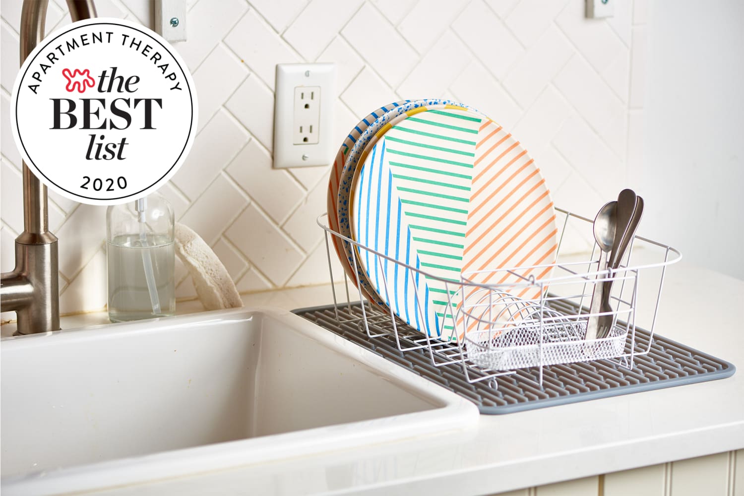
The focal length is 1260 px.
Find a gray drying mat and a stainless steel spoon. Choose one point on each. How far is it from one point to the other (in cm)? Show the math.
Gray drying mat: pixel (525, 380), depth ~ 119.7 cm
Stainless steel spoon: pixel (614, 265), depth ~ 124.4 cm
Gap in the image plane ~ 14.4 cm
Depth gap = 124.4 - 119.7 = 4.7 cm
Straight-line distance = sqrt(gap in the image plane**2 + depth gap**2) = sqrt(14.4**2 + 4.7**2) = 15.1 cm
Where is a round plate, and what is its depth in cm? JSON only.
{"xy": [449, 213], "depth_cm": 134.6}
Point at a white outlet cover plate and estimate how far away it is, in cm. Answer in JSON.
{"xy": [288, 115], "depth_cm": 145.5}
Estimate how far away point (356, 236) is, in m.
1.280
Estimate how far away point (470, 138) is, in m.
1.357
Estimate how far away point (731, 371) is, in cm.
122.8
